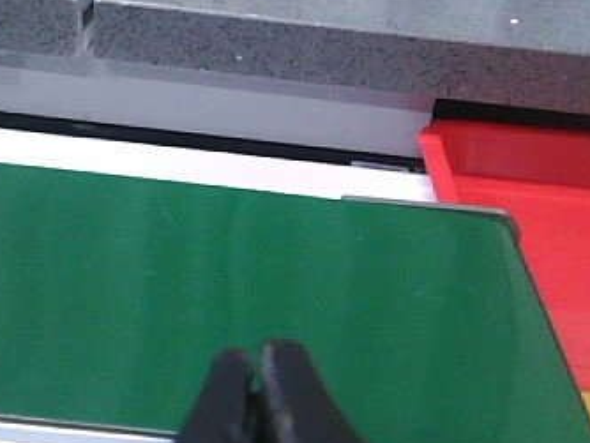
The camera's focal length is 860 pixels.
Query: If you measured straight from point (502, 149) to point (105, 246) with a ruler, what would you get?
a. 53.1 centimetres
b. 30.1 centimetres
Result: b.
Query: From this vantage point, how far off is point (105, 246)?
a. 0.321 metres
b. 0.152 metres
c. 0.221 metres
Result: a.
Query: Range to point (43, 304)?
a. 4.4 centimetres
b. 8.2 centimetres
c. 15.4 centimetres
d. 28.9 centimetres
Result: d.
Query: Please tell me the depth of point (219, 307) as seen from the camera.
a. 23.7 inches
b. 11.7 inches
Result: b.
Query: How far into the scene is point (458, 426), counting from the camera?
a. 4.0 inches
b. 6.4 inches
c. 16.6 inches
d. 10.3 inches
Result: d.
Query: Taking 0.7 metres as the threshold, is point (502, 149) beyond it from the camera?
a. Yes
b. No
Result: b.
